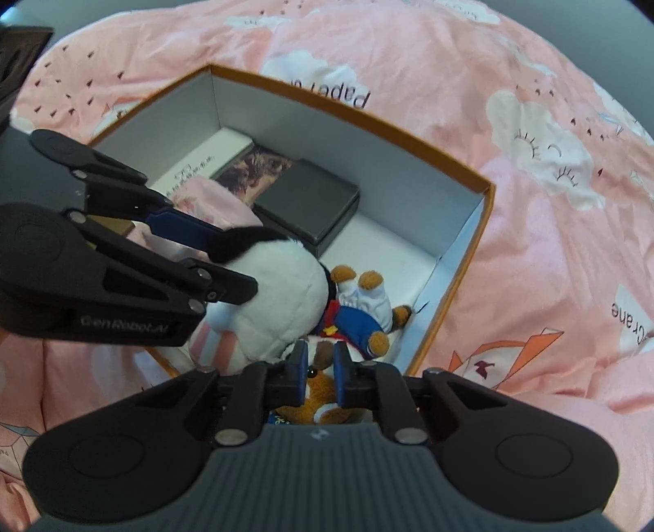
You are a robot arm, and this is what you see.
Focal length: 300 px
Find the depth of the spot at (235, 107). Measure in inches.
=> 11.1 in.
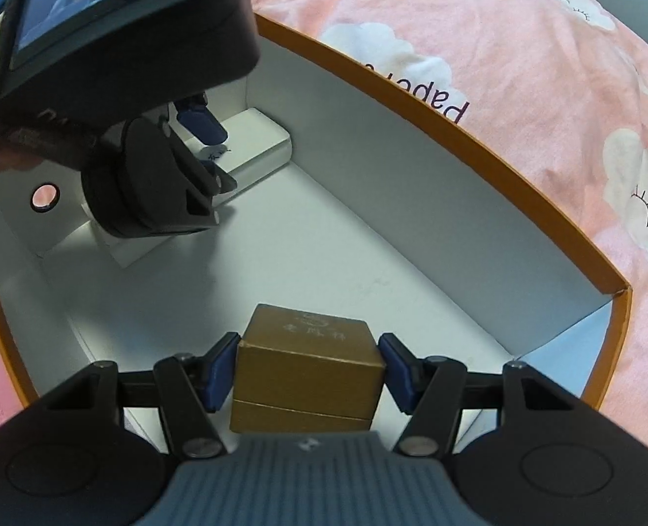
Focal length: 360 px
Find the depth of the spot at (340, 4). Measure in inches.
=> 12.5 in.
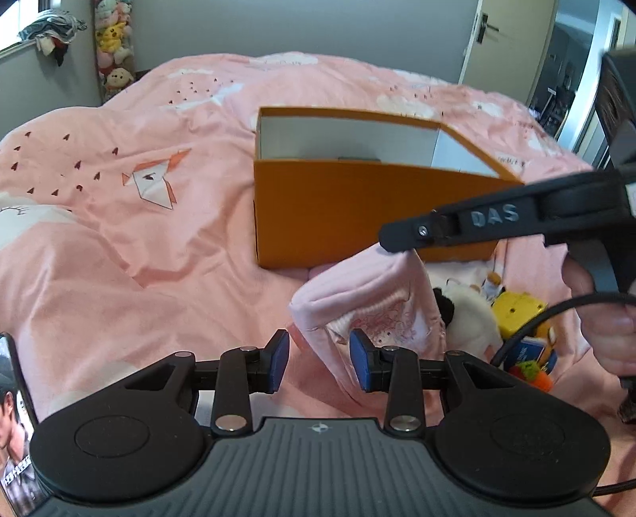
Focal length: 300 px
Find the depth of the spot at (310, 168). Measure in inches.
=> 9.2 in.
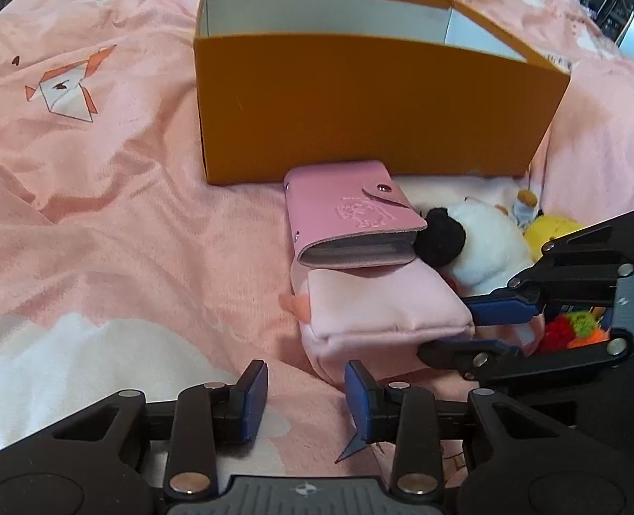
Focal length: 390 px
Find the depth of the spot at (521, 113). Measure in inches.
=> 10.9 in.
